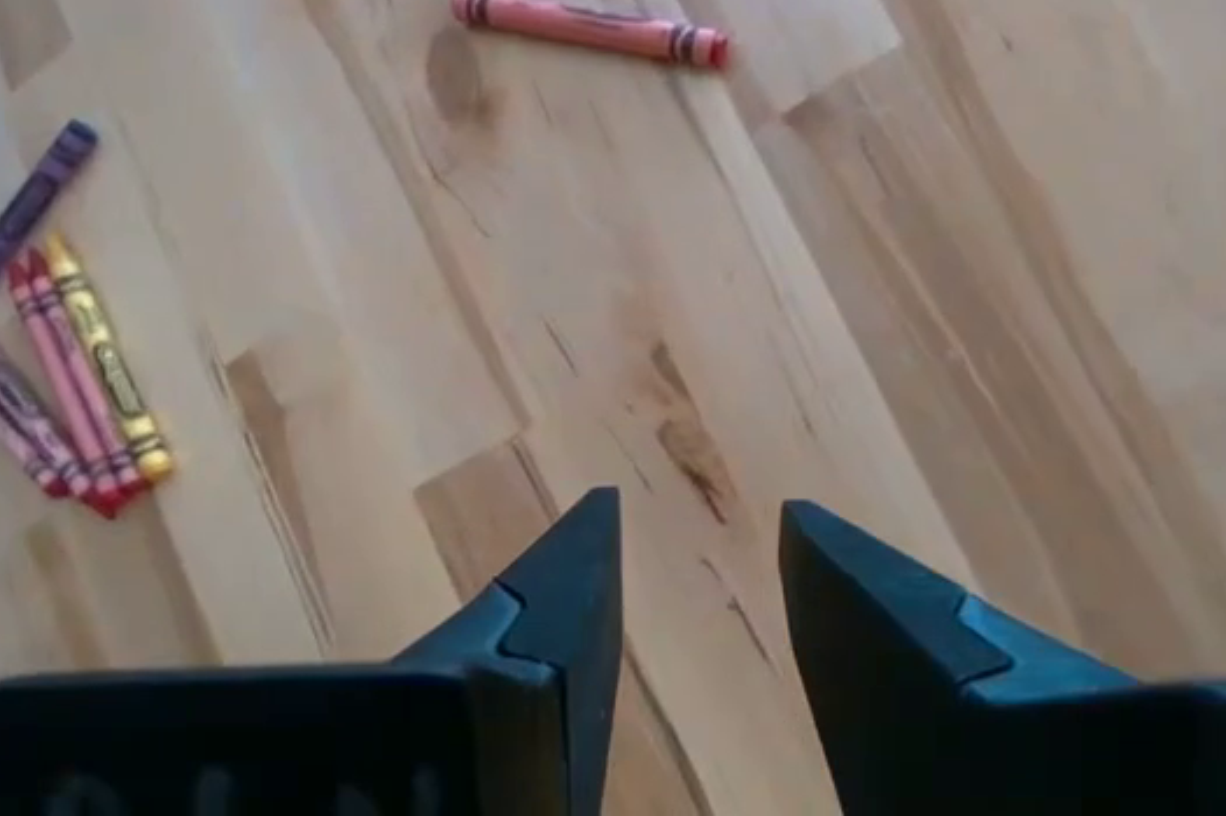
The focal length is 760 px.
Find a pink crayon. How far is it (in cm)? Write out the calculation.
Position in the image: (103, 497)
Opposite edges: (18, 262), (109, 517)
Apparent size = √((109 − 18)² + (517 − 262)²) = 271 px
Physical size ≈ 9.4 cm
Depth = focal length × physical size ÷ apparent size = 760 × 9.4 ÷ 271 = 26.4 cm
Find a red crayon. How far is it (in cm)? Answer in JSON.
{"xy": [92, 395], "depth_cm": 25.0}
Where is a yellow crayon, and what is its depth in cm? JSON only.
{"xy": [92, 327], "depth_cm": 25.2}
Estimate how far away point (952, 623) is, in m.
0.07
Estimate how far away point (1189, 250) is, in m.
0.17
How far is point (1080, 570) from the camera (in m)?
0.18
